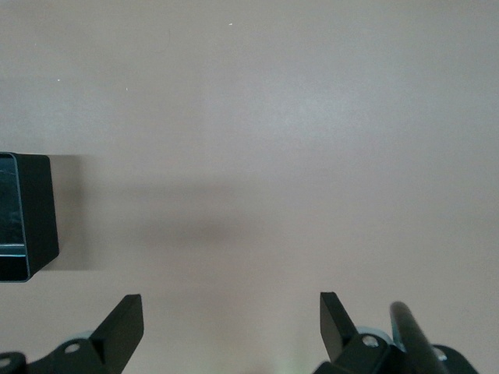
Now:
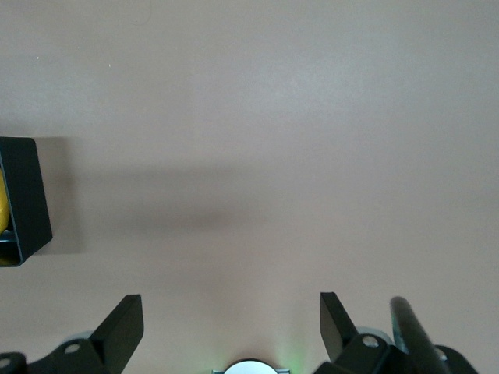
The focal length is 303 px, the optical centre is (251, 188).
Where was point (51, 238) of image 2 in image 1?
[58, 254]
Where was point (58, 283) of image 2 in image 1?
[61, 299]
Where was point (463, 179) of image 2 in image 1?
[464, 207]
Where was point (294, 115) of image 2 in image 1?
[302, 141]
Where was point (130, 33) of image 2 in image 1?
[148, 59]
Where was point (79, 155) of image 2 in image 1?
[91, 173]
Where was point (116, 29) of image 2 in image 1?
[135, 55]
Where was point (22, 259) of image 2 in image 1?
[29, 275]
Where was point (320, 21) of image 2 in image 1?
[329, 54]
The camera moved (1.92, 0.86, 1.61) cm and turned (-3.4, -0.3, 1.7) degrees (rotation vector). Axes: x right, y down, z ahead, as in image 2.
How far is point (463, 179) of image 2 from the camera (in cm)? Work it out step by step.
Match in image 1: (464, 207)
Lens distortion: small
With the camera's turn undone = (464, 207) rotated by (3.4, 0.3, -1.7) degrees = (466, 183)
Disparity in y = 183 - 179 = 4 px, too small to triangulate
Estimated depth ≈ 60.5 cm
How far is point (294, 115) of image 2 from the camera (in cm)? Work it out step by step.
Match in image 1: (302, 141)
Lens distortion: small
With the camera's turn undone = (302, 141) rotated by (3.4, 0.3, -1.7) degrees = (303, 121)
Disparity in x = 303 - 294 = 9 px, too small to triangulate
Estimated depth ≈ 58.4 cm
